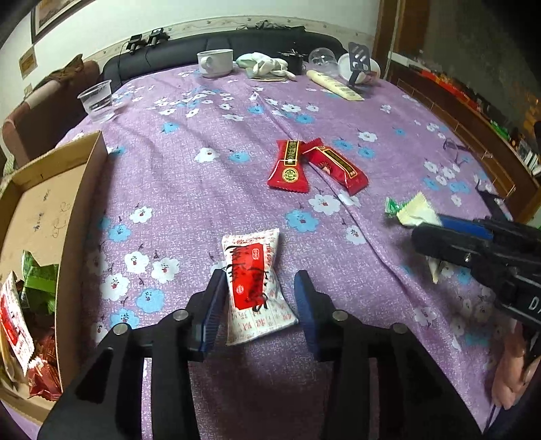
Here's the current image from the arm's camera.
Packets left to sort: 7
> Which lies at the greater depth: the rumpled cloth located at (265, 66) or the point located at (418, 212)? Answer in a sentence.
When the rumpled cloth located at (265, 66) and the point located at (418, 212) are compared by camera distance, the farther is the rumpled cloth.
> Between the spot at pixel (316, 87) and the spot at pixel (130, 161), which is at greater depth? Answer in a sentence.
Ranking the spot at pixel (316, 87) and the spot at pixel (130, 161) by depth, the farther comes out as the spot at pixel (316, 87).
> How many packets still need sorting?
There are 7 packets left to sort.
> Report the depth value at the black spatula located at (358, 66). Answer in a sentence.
The range from the camera to the black spatula located at (358, 66) is 0.326 m.
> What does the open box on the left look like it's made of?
It looks like it's made of wood.
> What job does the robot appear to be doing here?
It seems to be picking up small wrapped packets, perhaps to sort them.
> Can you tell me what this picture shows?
Black robot grippers reach over a table with a purple floral cloth, where small wrapped packets lie near an open box, with cups and other items at the far end.
